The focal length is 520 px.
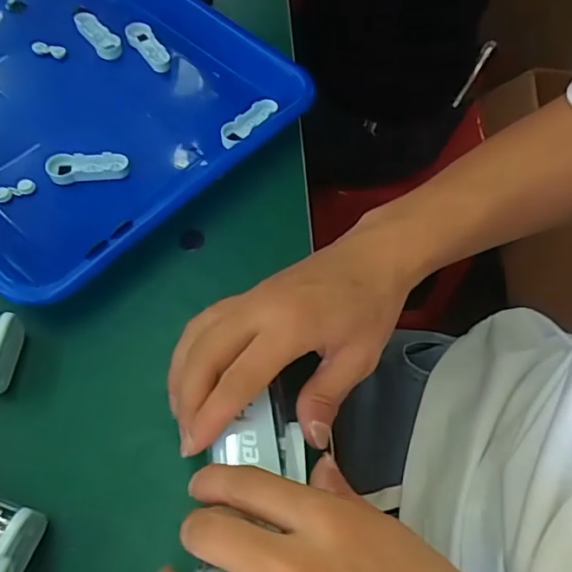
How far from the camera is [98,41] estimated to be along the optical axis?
39.7 cm

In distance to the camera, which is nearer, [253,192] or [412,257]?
[412,257]

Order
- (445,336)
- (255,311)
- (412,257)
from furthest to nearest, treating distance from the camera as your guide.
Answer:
(445,336)
(412,257)
(255,311)

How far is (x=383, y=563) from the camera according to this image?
6.91 inches

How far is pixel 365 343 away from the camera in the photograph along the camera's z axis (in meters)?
0.255

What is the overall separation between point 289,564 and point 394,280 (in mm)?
145

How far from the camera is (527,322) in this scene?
0.379 meters

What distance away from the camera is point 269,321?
0.797 ft

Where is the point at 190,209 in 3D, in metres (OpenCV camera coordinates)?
(-0.060, -0.048, 0.329)

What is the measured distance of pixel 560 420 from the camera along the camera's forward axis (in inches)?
9.26

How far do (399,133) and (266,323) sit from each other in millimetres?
489

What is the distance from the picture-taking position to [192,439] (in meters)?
0.235

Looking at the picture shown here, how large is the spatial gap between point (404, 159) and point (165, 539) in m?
0.557

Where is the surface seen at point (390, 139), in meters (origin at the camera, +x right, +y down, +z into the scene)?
(0.132, -0.185, 0.660)

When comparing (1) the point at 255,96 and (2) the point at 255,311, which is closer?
(2) the point at 255,311

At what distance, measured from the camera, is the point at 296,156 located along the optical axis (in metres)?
0.354

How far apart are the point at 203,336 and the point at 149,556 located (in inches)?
4.29

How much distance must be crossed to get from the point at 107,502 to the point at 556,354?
0.958 ft

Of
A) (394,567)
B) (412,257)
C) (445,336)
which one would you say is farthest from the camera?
(445,336)

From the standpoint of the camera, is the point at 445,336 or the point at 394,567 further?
the point at 445,336

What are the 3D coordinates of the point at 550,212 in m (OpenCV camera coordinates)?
(0.160, -0.044, 0.316)

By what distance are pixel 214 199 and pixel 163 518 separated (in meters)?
0.186

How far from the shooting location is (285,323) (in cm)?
24.2
